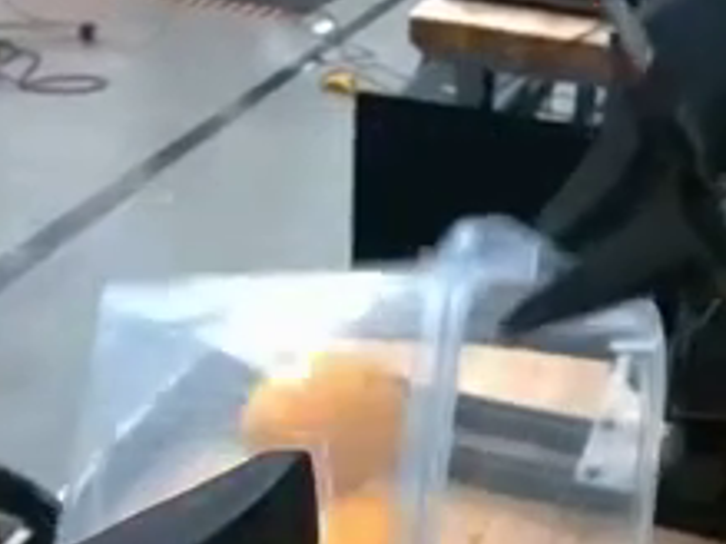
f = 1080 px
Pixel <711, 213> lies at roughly 11.8 inches from the camera.
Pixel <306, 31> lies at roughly 170.6 inches from the camera.
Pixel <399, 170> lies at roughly 71.6 inches from the camera.
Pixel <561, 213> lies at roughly 13.3 inches from the camera.
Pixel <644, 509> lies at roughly 27.1 inches from the camera.
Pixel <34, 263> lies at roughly 110.9 inches from the camera.
